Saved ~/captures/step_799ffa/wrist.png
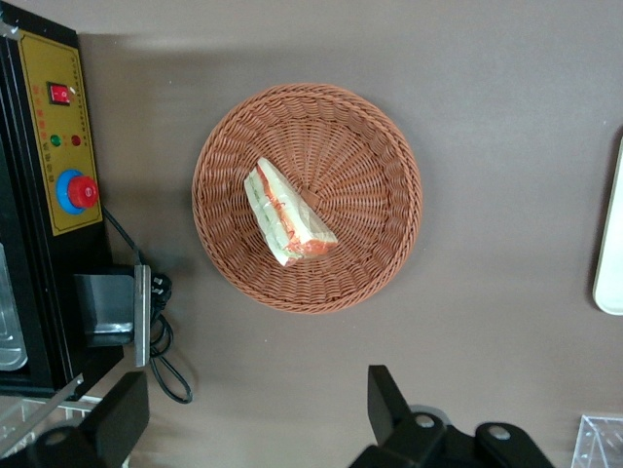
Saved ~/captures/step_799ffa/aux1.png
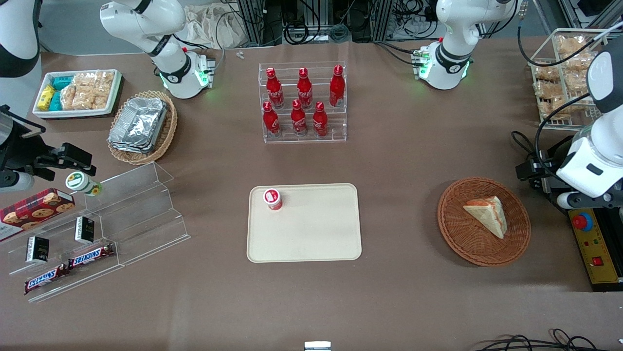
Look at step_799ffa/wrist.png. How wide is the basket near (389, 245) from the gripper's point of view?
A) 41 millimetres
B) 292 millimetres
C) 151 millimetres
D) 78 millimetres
B
